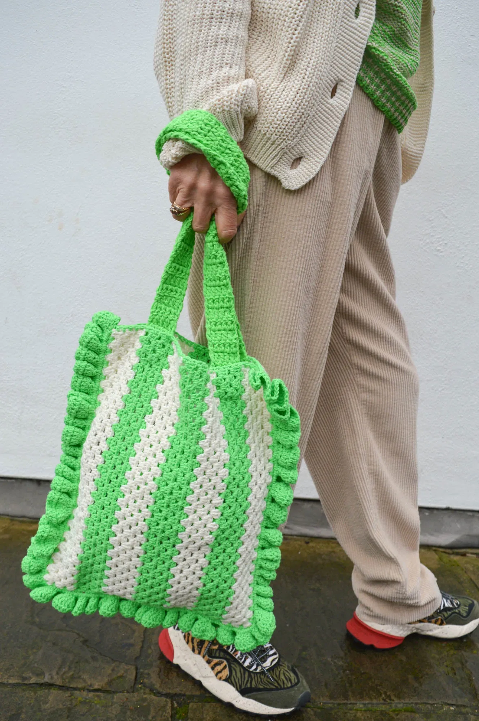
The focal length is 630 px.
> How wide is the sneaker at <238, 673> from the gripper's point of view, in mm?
93 millimeters
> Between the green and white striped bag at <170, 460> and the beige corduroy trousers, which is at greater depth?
The beige corduroy trousers
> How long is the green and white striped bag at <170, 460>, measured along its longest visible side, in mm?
566 millimeters
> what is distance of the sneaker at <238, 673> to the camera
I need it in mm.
908 millimeters
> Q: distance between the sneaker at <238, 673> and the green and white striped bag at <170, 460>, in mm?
416 millimeters
